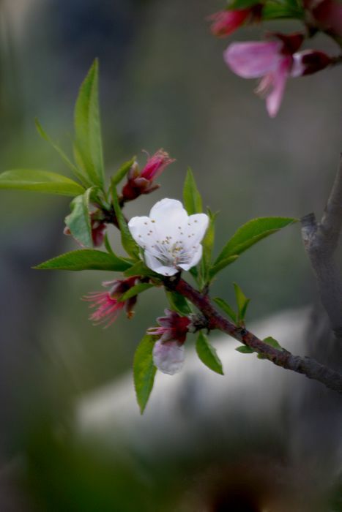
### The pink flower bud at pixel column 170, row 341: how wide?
1.2 centimetres.

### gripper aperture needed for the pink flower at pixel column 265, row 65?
2.1 centimetres.

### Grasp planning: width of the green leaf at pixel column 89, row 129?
0.9 centimetres.

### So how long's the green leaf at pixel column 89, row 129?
4.4 centimetres.

